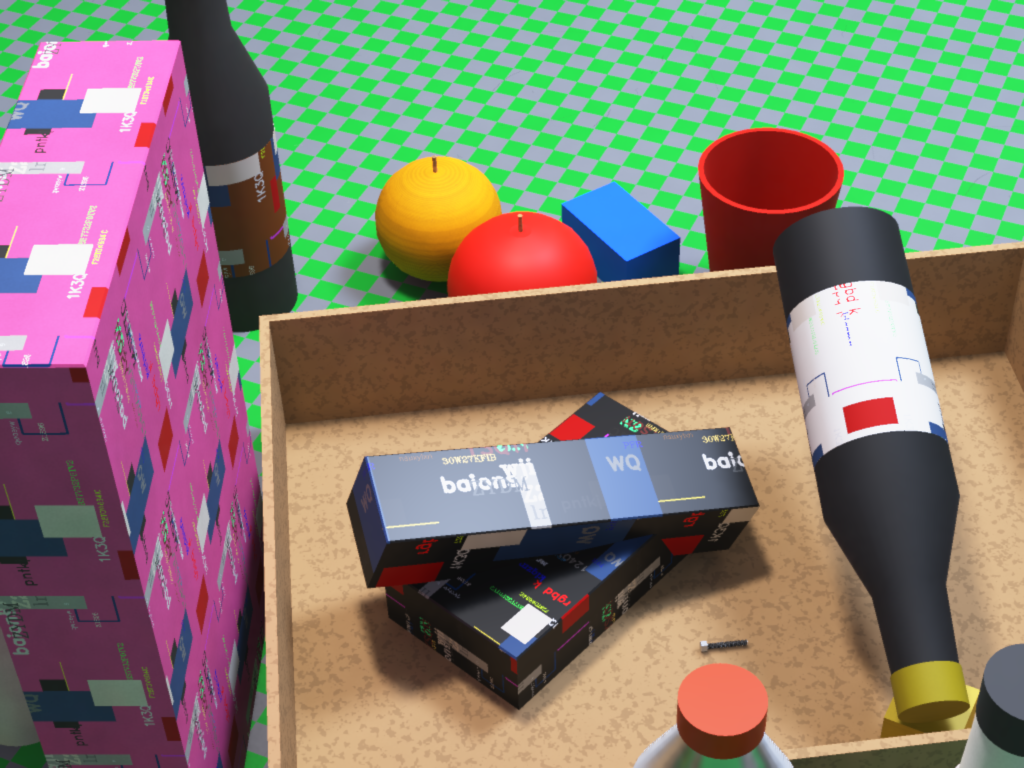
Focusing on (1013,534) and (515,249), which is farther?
(515,249)

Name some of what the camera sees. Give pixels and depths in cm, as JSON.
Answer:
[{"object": "bolt", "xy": [724, 644], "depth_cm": 84.2}, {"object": "box", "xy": [545, 502], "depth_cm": 82.0}]

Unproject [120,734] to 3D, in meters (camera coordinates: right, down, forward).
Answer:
(-0.146, 0.131, 0.678)

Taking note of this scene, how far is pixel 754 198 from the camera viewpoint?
1023mm

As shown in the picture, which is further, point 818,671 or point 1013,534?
point 1013,534

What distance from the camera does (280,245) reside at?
3.290 ft

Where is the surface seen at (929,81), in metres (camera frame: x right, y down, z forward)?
(0.272, -0.197, 1.187)

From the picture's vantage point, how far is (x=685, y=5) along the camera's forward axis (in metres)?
1.265

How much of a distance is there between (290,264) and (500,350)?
5.89 inches

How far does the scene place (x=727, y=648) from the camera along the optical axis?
0.844 metres

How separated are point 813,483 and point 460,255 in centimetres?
22.1

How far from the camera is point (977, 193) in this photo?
1097mm

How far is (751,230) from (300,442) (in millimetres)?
262

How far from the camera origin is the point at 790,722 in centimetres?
81.2

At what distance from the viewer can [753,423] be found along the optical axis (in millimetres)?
953

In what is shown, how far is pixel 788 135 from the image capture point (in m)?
0.997

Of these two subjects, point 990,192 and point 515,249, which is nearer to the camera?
point 515,249

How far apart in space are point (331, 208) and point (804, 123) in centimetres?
30.6
